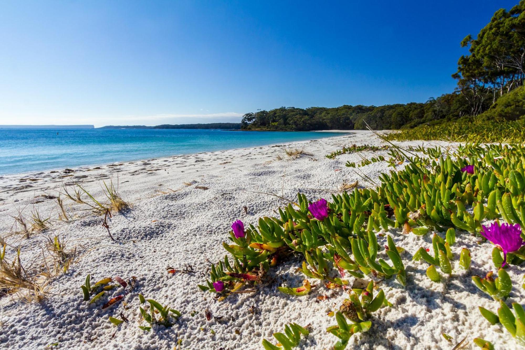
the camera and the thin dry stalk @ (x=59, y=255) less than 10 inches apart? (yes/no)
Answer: no
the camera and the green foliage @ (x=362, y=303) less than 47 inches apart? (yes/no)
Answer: yes
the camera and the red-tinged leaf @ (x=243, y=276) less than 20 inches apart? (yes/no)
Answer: no
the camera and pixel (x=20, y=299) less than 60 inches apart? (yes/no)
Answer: yes
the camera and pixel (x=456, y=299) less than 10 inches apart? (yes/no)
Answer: no
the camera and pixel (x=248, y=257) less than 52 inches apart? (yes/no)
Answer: yes
